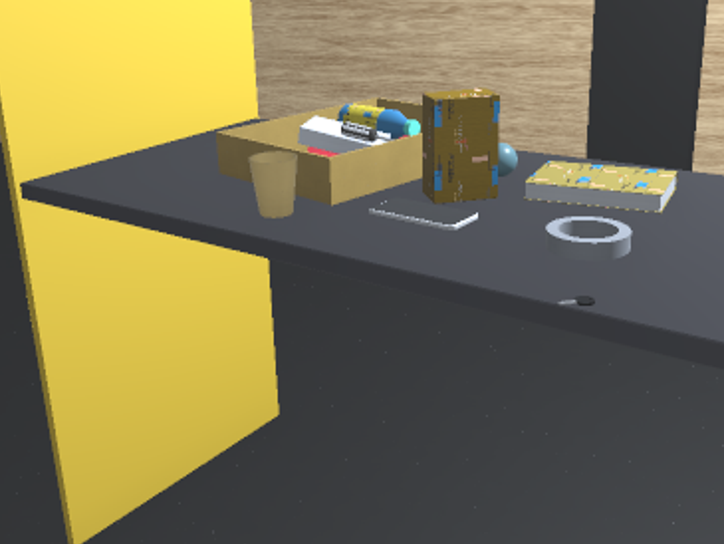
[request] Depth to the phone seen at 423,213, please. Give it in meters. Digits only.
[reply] 1.32
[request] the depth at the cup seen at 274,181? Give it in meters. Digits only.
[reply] 1.32
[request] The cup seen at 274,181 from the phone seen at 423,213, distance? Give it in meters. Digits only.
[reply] 0.22
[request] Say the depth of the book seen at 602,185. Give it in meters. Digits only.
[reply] 1.35
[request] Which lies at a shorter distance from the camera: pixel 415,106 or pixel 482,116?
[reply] pixel 482,116
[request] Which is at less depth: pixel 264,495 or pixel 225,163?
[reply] pixel 225,163
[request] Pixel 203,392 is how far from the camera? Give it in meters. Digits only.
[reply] 2.09
